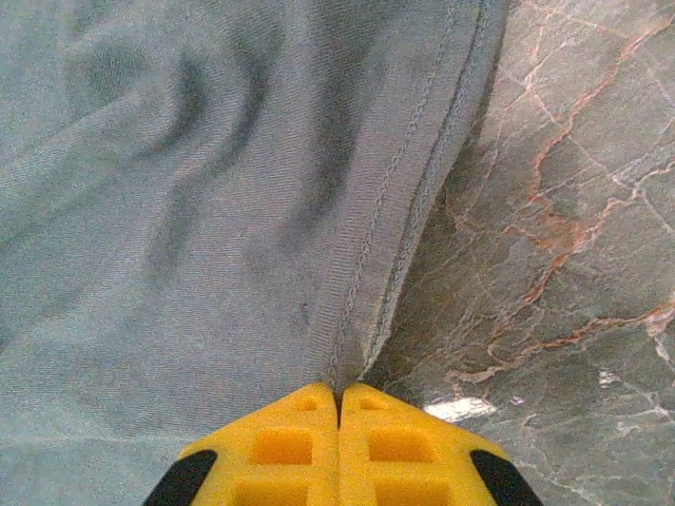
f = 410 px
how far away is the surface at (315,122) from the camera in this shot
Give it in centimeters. 11.1 centimeters
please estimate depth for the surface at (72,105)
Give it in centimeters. 13.5 centimeters
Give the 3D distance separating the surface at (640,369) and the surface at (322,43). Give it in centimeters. 11.0 centimeters
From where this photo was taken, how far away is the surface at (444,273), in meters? 0.107 meters
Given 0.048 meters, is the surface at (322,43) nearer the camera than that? no
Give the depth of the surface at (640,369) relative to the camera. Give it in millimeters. 94 millimeters
